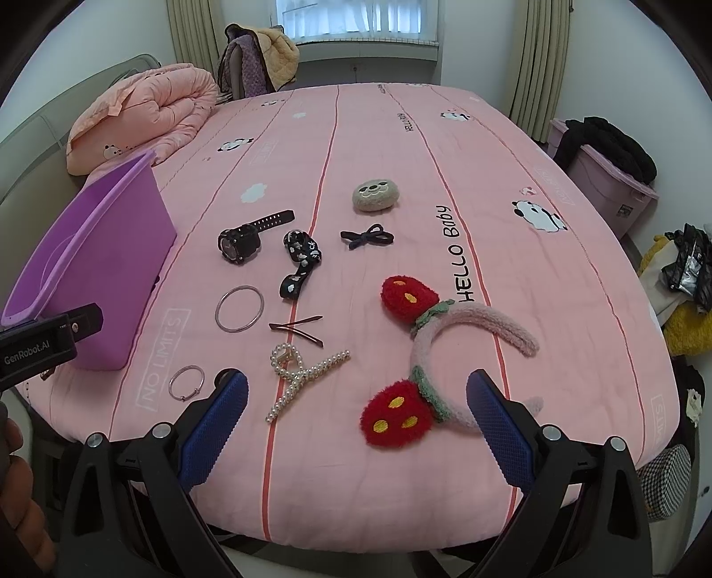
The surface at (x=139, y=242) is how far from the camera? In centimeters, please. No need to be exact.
32

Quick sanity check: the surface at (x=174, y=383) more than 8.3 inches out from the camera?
Yes

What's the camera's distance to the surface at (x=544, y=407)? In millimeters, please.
236

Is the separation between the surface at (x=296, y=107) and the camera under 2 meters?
Yes

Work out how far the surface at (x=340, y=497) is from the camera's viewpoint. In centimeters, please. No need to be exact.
21

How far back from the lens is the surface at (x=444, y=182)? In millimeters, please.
485

